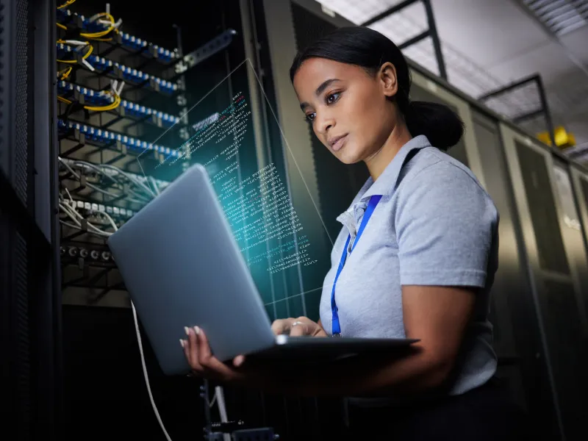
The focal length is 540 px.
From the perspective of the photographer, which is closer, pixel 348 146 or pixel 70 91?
pixel 348 146

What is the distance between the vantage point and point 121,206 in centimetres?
169

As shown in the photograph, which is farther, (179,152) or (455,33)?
(455,33)

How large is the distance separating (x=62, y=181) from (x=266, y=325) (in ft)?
3.62

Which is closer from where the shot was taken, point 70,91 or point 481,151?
point 70,91

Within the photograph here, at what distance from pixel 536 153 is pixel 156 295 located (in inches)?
121

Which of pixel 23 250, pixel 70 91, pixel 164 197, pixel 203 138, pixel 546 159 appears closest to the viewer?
pixel 164 197

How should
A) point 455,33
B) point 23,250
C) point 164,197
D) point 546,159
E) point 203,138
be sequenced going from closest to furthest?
point 164,197, point 23,250, point 203,138, point 546,159, point 455,33

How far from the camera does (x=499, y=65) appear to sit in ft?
17.3

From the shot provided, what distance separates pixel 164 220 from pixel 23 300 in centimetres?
37

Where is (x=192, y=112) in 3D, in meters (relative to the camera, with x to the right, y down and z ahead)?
(-0.32, -0.34, 1.73)

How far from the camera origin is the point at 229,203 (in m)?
1.14

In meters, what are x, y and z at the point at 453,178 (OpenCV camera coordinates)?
(0.27, -0.07, 0.91)

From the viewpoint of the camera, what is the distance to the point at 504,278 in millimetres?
2553

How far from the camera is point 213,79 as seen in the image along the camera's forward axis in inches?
72.2

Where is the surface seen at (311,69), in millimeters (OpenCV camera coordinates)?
(38, -335, 1207)

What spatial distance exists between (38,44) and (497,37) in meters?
4.32

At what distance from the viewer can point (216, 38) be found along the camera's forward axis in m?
1.82

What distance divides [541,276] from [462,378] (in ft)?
7.25

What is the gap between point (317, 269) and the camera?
1200 mm

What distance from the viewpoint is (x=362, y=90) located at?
1156 mm

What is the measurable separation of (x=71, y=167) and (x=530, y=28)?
14.1 feet

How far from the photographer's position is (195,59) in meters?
1.92
